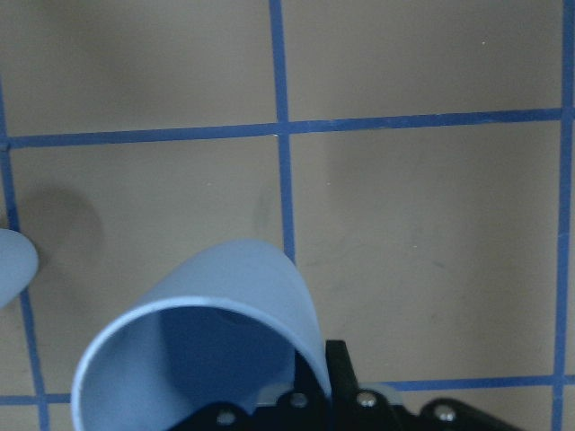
lens-to-surface at (248, 267) distance = 16.2cm
camera-to-surface at (495, 375) distance = 39.2cm
camera-nearest of the surface at (245, 384) and the surface at (25, 82) = The surface at (245, 384)
depth reading for the surface at (82, 346) = 39.9cm
